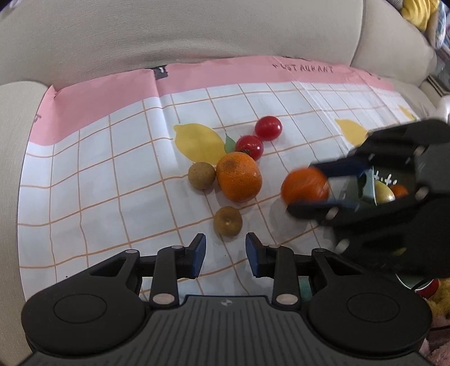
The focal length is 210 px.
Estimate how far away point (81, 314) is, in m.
0.043
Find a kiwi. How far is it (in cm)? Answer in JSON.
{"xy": [202, 173], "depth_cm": 19.2}
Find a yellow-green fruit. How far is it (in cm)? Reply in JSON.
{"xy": [383, 193], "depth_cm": 17.8}
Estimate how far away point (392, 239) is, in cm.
8.1
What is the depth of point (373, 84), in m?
0.393
